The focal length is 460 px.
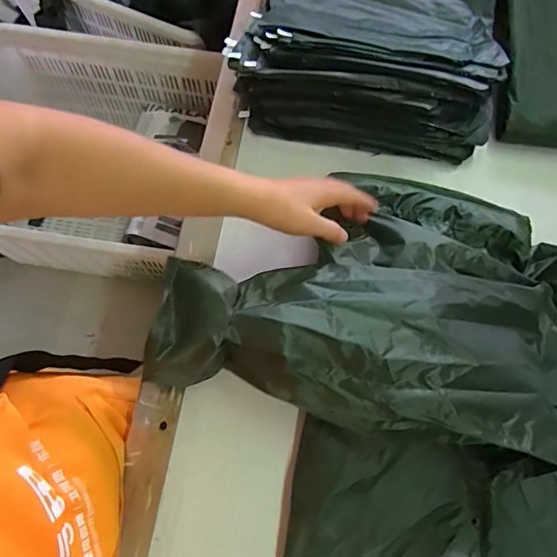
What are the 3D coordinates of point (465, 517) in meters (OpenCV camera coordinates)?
(0.180, 0.230, 0.437)

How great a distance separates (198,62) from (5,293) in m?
0.888

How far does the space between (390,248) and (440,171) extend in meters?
0.168

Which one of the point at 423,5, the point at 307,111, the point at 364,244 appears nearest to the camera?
the point at 364,244

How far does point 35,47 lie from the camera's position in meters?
1.212

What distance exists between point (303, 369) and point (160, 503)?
0.688ft

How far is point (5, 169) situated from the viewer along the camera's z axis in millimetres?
310

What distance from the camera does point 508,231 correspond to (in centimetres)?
51.8

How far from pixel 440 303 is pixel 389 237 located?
0.115 meters

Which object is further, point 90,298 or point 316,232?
point 90,298

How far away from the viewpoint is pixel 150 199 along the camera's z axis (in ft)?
1.266

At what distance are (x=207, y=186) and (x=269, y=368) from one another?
171mm

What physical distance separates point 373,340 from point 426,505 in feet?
0.567

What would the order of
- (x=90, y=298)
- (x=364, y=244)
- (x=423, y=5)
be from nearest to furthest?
(x=364, y=244) → (x=423, y=5) → (x=90, y=298)

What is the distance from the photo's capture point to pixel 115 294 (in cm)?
144.3

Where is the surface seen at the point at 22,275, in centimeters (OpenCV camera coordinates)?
(-78.2, -0.7, 141.6)

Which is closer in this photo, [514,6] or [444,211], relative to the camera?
[444,211]

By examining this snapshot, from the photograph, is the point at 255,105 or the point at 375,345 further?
the point at 255,105

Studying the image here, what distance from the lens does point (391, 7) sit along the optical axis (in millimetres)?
666

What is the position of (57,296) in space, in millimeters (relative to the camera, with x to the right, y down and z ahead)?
(-683, 57, 1431)

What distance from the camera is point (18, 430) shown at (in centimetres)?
28.2

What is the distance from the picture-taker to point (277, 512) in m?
0.449

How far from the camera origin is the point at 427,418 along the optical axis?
1.373ft
